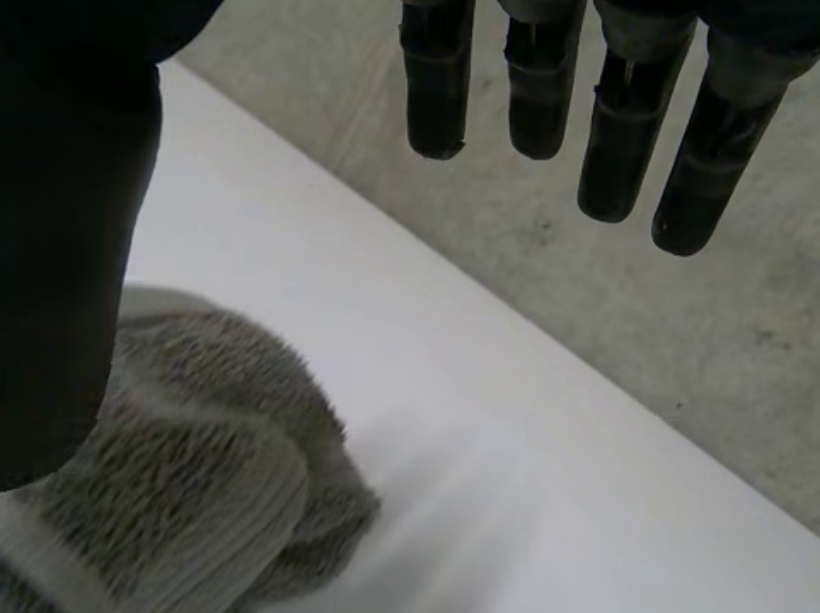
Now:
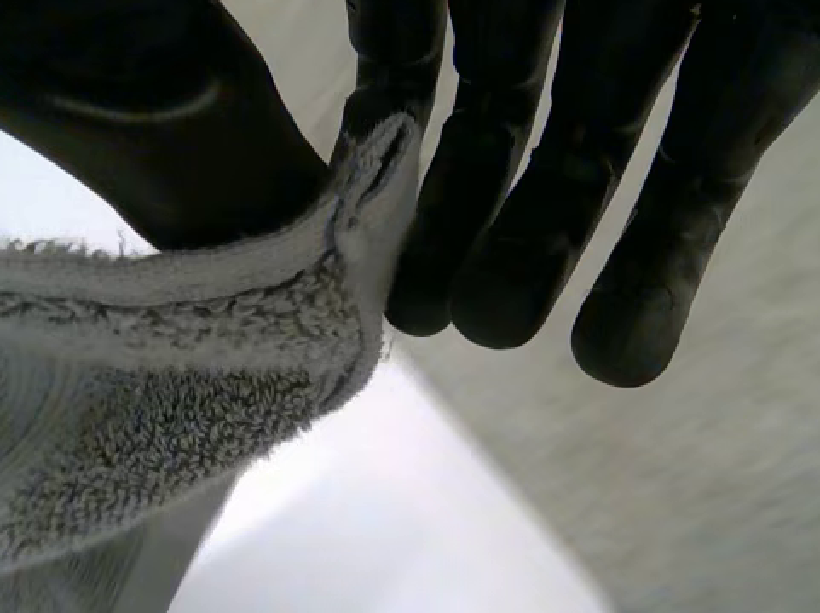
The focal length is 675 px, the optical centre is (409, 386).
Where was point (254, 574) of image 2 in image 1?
[514, 583]
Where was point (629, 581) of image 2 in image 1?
out of view
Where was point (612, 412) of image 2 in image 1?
out of view
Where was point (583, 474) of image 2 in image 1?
out of view
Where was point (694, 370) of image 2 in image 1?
out of view
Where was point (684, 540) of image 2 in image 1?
out of view
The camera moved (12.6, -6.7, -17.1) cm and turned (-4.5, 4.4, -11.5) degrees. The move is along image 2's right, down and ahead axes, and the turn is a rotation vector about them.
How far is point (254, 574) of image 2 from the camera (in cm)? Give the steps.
In image 1: (514, 583)
Lens distortion: small
With the camera's turn undone = (514, 583) rotated by (4.5, -4.4, 11.5) degrees = (425, 537)
Disparity in x = 425 - 254 = 171 px
Pixels from centre = 425 - 409 = 16 px
Depth = (focal length * move right - pixels from centre * move ahead) / disparity = (675 * 12.6 - 16 * (-17.1)) / 171 = (8505 - (-273.6)) / 171 = 8778.6 / 171 = 51.3 cm
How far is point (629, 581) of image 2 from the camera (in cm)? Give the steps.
In image 1: out of view, so can't triangulate
Estimated depth ≈ 73.3 cm
